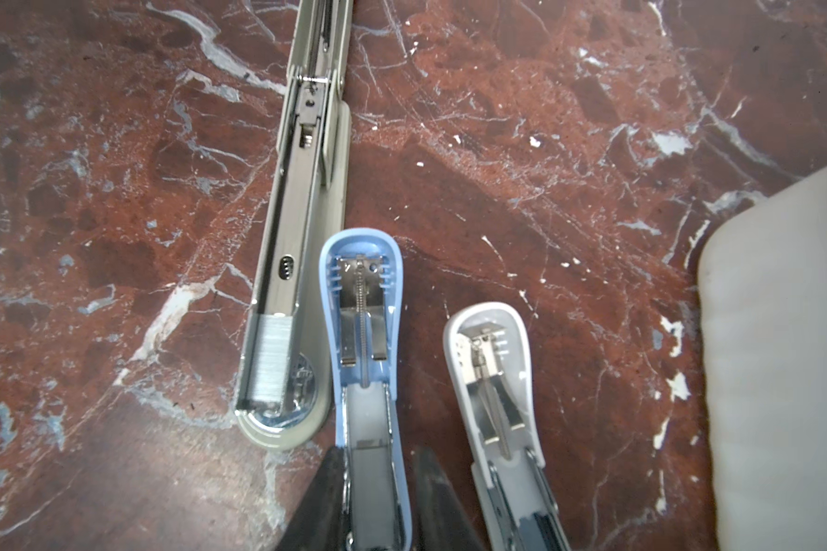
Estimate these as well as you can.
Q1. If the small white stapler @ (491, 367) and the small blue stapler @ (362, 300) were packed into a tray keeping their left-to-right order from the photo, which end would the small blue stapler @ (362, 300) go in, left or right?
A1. left

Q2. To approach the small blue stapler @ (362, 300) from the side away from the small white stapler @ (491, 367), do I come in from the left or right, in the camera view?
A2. left

